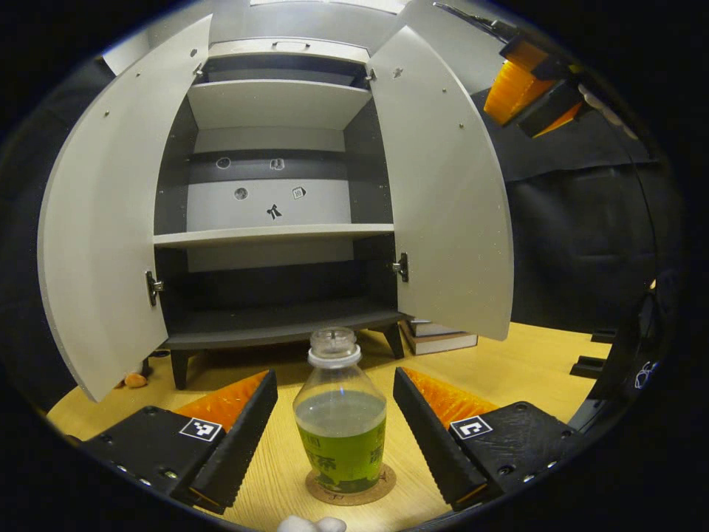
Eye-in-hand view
Straight-line distance, the surface at (396, 110) to the surface at (162, 137): 46.8 cm.
distance from the surface at (455, 247) to the surface at (261, 338) is roughly 34.7 cm
The 3D distance between the surface at (399, 128) and the surface at (259, 428) comes to 53.7 cm.
Between the surface at (221, 351) and the surface at (162, 137), the more distant from the lens is the surface at (221, 351).
The surface at (261, 338) is more remote from the camera than the surface at (259, 428) by 26.5 cm.
